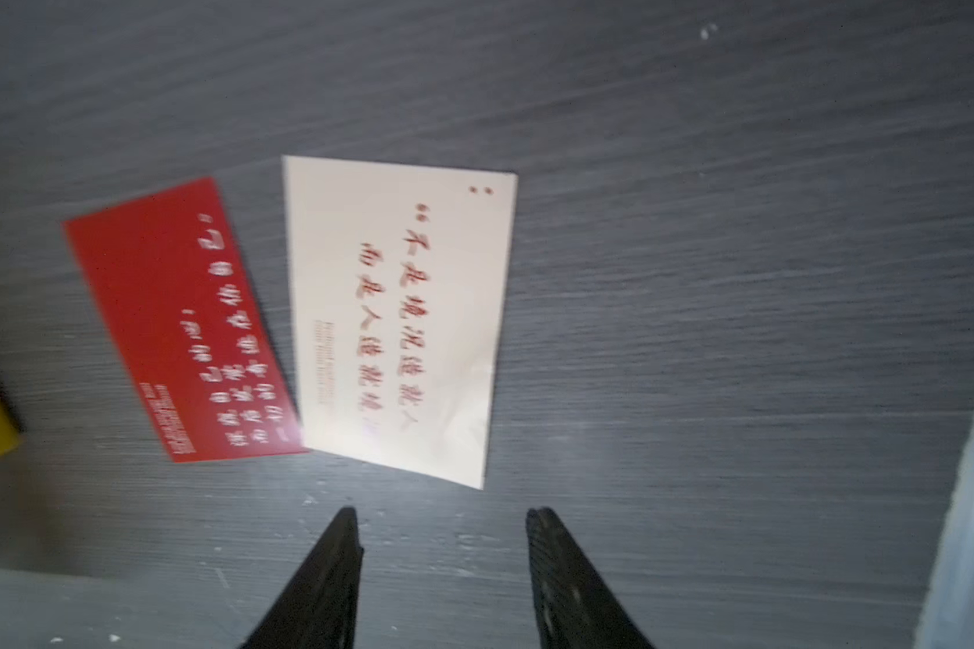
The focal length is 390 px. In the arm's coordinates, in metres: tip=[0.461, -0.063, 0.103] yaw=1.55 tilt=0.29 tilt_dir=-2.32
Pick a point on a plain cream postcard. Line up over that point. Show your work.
Plain cream postcard: pixel (398, 233)
Spot straight below the gripper: (498, 369)
Gap right in the image ≈ -0.044 m
Gap up in the image ≈ 0.056 m
Image right, in the arm's axes = (cos(yaw), sin(yaw)) = (cos(1.55), sin(1.55)) = (0.021, 1.000)
Image up, in the arm's axes = (-sin(yaw), cos(yaw)) = (-1.000, 0.021)
Move = gap right * image right + gap up * image up = -0.044 * (0.021, 1.000) + 0.056 * (-1.000, 0.021) = (-0.057, -0.043) m
Goal = tip + move = (0.461, -0.063) + (-0.057, -0.043) = (0.404, -0.106) m
Length of the move = sqrt((-0.057)^2 + (-0.043)^2) = 0.071 m
Lined up before the move (within 0.02 m)? 0.071 >= 0.02, so no
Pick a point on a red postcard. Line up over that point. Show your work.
Red postcard: pixel (157, 255)
Spot straight below the gripper: (498, 369)
Gap right in the image ≈ -0.173 m
Gap up in the image ≈ 0.042 m
Image right, in the arm's axes = (cos(yaw), sin(yaw)) = (cos(1.55), sin(1.55)) = (0.021, 1.000)
Image up, in the arm's axes = (-sin(yaw), cos(yaw)) = (-1.000, 0.021)
Move = gap right * image right + gap up * image up = -0.173 * (0.021, 1.000) + 0.042 * (-1.000, 0.021) = (-0.046, -0.172) m
Goal = tip + move = (0.461, -0.063) + (-0.046, -0.172) = (0.415, -0.235) m
Length of the move = sqrt((-0.046)^2 + (-0.172)^2) = 0.178 m
Lined up before the move (within 0.02 m)? 0.178 >= 0.02, so no
